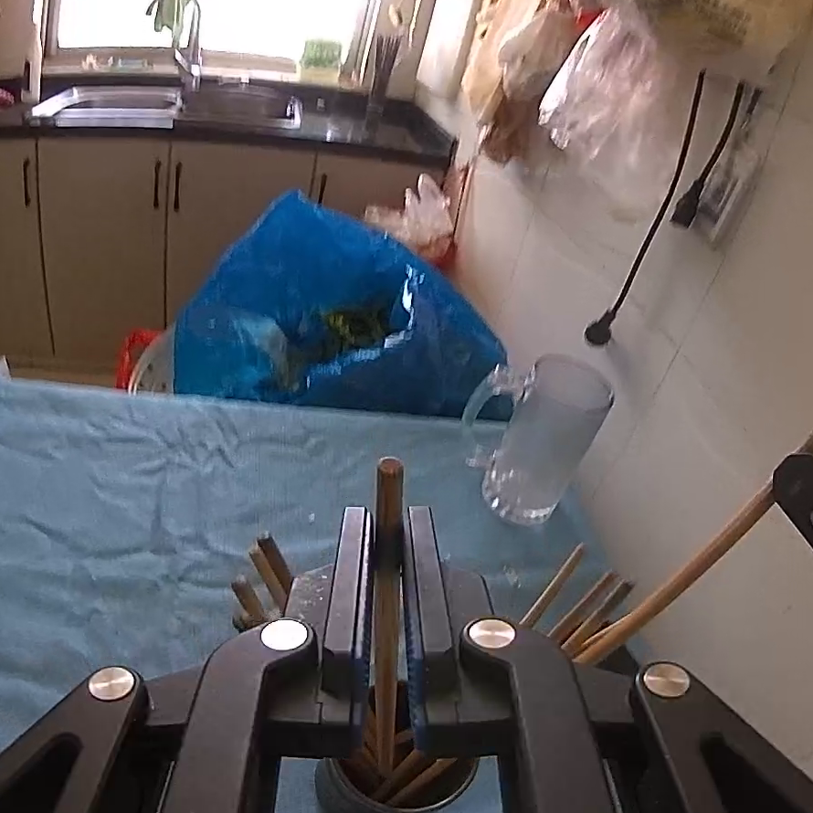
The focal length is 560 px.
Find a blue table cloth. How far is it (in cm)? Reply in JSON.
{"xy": [45, 535], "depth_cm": 39.0}
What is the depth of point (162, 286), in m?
1.45
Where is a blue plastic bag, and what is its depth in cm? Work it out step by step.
Location: (258, 333)
Edges: (201, 290), (478, 315)
Apparent size = sqrt((478 - 201)^2 + (315 - 290)^2) = 278 px
Actual size: about 39.8 cm
Depth = focal length * actual size / apparent size = 560 * 39.8 / 278 = 80.2 cm
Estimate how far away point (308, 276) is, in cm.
79.6
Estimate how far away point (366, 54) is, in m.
1.66
